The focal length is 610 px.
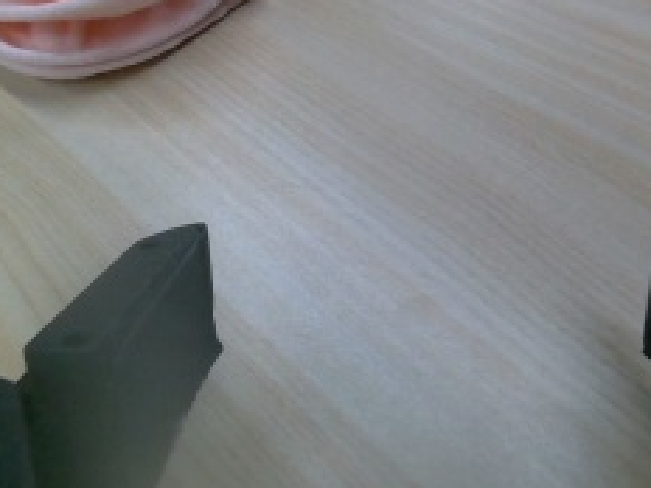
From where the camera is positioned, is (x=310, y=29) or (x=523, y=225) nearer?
(x=523, y=225)

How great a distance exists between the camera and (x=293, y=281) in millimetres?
128

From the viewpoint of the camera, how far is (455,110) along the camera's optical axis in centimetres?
14.4

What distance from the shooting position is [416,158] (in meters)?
0.14

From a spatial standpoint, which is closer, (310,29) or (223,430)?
(223,430)

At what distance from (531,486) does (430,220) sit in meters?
0.06

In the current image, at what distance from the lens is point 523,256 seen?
0.403 feet

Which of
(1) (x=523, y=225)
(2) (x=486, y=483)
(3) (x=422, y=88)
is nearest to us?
(2) (x=486, y=483)

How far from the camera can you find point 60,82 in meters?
0.17

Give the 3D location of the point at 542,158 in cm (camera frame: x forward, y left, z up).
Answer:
(13.4, -4.9, 1.9)

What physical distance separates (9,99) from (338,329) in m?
0.11

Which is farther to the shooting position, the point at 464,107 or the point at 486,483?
the point at 464,107

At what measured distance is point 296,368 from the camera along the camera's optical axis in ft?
0.39

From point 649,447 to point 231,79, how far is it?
12.6 cm

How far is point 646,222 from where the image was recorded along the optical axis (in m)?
0.12

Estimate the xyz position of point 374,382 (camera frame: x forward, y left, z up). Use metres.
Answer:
(0.115, -0.009, -0.026)

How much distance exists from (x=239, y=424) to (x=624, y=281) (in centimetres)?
7.9

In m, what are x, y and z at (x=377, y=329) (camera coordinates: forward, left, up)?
(0.120, -0.010, -0.017)

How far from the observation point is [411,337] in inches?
4.65

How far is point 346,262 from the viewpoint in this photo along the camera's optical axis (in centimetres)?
12.8

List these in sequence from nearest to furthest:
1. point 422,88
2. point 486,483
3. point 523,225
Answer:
point 486,483, point 523,225, point 422,88

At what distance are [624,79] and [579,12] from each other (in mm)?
26

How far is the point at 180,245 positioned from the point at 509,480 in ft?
0.22
